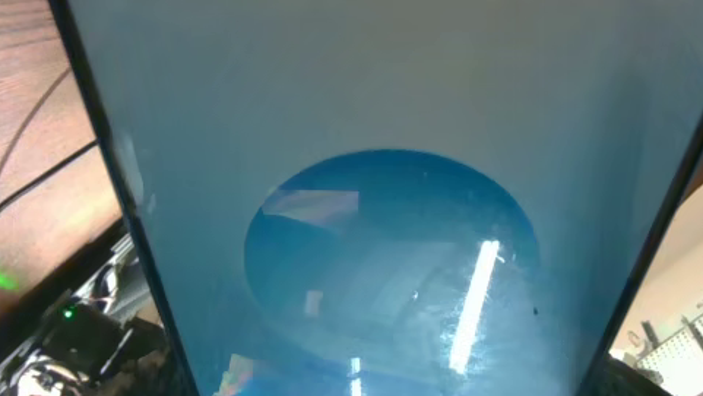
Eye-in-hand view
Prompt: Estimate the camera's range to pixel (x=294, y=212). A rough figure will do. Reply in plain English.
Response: The distance from the camera to pixel (x=294, y=212) is 68 mm.

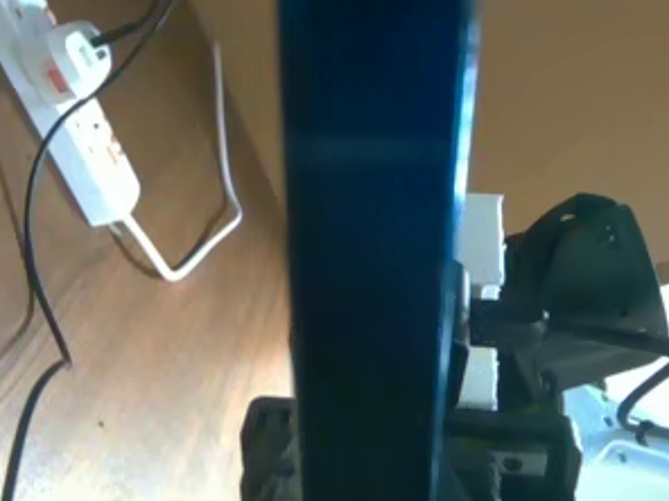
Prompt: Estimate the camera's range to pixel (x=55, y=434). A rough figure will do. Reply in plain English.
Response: The distance from the camera to pixel (x=55, y=434) is 494 mm.

